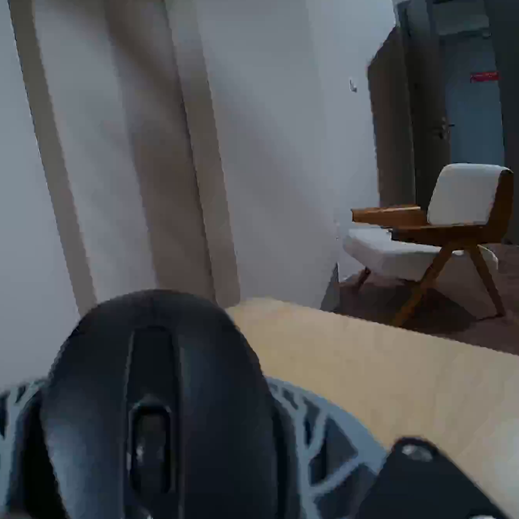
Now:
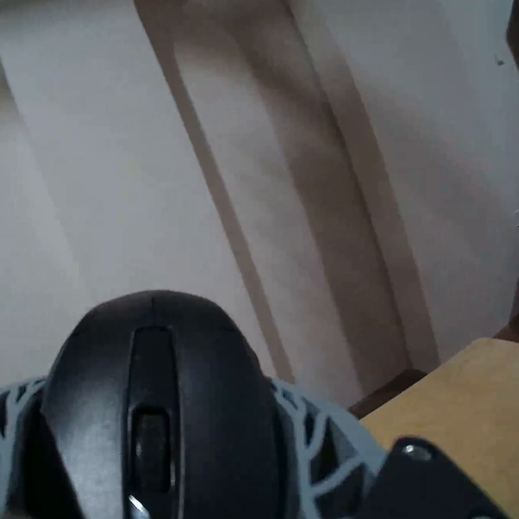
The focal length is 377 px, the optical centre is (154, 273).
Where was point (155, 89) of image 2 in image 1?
out of view
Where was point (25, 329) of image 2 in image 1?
out of view
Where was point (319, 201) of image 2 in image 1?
[155, 178]
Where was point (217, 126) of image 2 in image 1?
[63, 78]
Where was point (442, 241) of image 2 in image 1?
[262, 235]
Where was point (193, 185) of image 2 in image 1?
[20, 128]
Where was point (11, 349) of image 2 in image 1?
out of view
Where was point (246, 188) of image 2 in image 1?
[83, 149]
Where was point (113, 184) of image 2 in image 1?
out of view
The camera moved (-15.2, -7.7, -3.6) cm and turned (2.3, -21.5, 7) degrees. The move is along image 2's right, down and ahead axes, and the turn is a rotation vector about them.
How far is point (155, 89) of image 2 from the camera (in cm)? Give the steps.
Match in image 1: out of view, so can't triangulate
Estimated depth ≈ 126.6 cm
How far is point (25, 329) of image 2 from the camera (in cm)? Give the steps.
Match in image 1: out of view, so can't triangulate
Estimated depth ≈ 135.2 cm
